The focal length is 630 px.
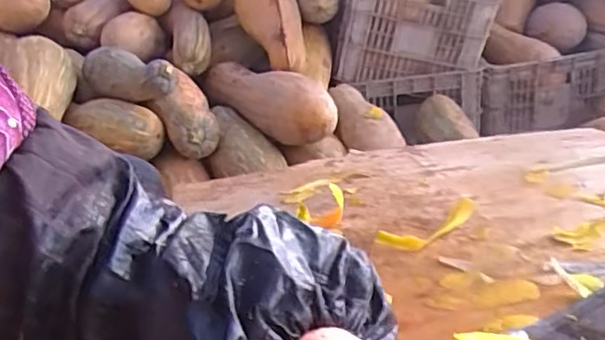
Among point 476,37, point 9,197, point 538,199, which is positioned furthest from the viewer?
point 476,37

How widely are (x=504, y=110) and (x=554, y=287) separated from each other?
0.928 metres

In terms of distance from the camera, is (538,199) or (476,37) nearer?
(538,199)

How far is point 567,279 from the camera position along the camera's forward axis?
644 mm

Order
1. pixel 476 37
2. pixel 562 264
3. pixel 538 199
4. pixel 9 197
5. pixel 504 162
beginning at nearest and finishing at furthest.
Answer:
1. pixel 9 197
2. pixel 562 264
3. pixel 538 199
4. pixel 504 162
5. pixel 476 37

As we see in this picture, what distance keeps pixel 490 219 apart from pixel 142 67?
72.9 cm

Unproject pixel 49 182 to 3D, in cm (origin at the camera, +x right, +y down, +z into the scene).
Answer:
(-11.2, 0.6, 27.6)

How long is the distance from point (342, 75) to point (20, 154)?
1.264 meters

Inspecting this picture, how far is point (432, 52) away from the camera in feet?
4.660

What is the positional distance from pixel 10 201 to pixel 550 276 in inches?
21.97

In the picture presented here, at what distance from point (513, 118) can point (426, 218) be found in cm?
79.7

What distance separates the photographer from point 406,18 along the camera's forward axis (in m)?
1.405

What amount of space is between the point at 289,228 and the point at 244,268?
39 mm

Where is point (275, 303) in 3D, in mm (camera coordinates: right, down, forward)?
(-11, 55, 256)

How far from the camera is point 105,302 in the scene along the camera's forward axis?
0.284 metres

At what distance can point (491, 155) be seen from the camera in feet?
3.392

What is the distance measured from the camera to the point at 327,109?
1.173 metres

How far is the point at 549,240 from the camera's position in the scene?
73.2cm

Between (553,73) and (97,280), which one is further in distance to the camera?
(553,73)

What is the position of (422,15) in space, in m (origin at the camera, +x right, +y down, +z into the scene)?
(0.267, -0.344, 1.388)

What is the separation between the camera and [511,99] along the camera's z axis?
1.495m

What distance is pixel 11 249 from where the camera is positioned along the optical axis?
0.891 feet
